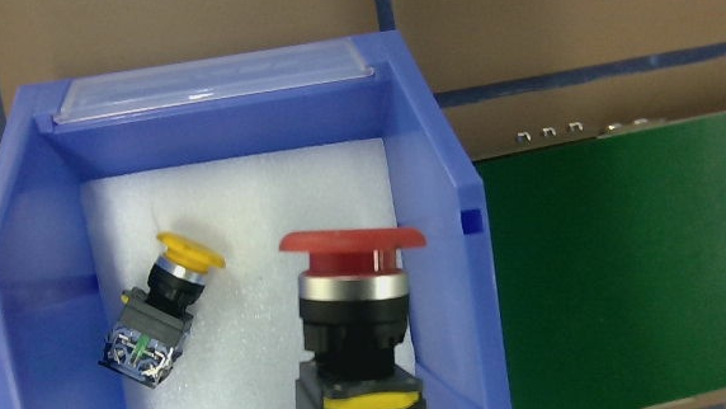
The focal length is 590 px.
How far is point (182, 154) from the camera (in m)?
0.327
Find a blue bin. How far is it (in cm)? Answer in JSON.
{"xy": [31, 281], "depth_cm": 26.5}
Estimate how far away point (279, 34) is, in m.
0.366
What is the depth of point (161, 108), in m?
0.293
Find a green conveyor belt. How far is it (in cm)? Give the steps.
Position in the image: (608, 225)
Opposite edges: (601, 138), (641, 407)
Apparent size = √((641 - 601)² + (407 - 138)²) = 272 px
Actual size ≈ 15.0 cm
Depth = focal length · actual size / apparent size = 590 · 15.0 / 272 = 32.5 cm
